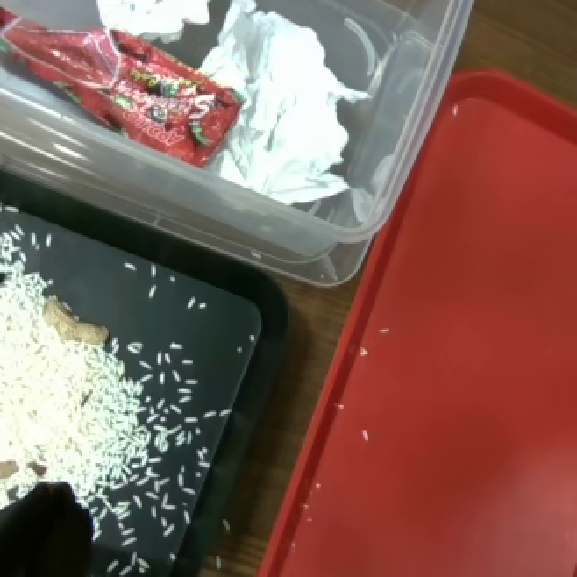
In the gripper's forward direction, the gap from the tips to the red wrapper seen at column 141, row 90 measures 0.251 metres.
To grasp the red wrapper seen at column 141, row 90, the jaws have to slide left.
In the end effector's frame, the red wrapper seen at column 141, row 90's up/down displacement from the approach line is 0.046 metres up.
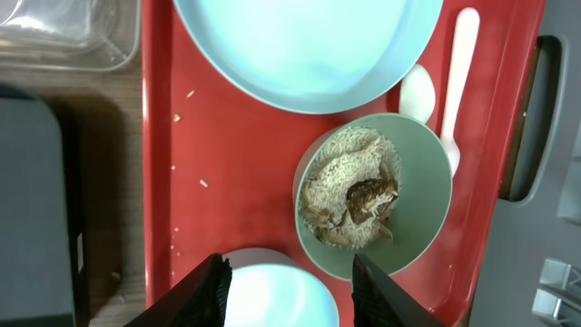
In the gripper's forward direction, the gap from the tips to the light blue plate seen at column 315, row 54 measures 0.153 metres.
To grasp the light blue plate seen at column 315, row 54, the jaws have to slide right.
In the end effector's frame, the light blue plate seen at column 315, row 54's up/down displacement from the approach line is 0.050 metres up.
